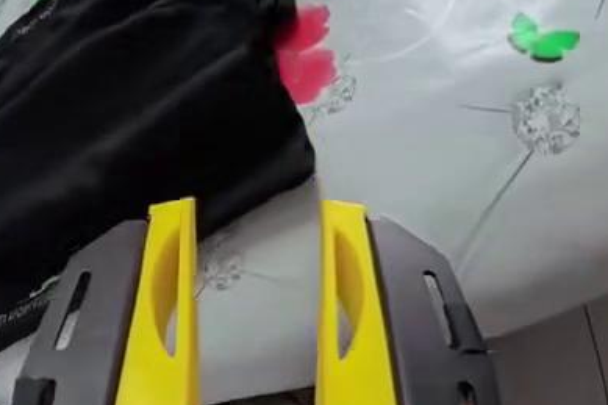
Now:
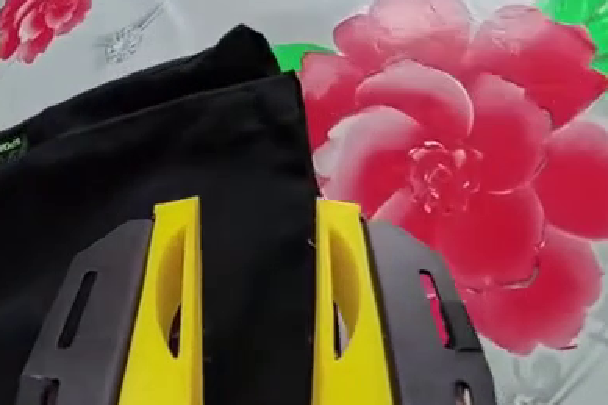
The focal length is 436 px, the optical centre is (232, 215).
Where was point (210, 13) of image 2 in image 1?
out of view
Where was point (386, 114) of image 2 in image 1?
out of view
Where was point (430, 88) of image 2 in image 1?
out of view
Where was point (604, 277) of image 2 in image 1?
out of view
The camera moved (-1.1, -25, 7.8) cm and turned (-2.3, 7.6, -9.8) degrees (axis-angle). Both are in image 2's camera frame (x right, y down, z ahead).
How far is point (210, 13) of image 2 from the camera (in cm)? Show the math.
Same point in image 1: out of view, so can't triangulate
Depth by eye ≈ 27.3 cm
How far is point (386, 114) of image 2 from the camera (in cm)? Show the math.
Same point in image 1: out of view, so can't triangulate
Depth by eye ≈ 21.0 cm
